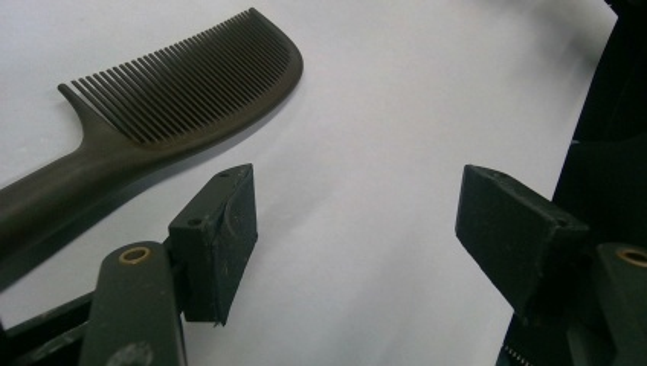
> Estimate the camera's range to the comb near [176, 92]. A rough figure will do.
I'd estimate 0.14 meters.
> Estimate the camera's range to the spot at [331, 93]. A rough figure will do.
I'd estimate 0.19 meters.
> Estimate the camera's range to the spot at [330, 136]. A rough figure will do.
I'd estimate 0.17 meters.
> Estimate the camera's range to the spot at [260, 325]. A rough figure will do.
I'd estimate 0.13 meters.
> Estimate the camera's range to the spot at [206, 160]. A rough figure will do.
I'd estimate 0.14 meters.
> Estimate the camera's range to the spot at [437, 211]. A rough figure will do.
I'd estimate 0.19 meters.
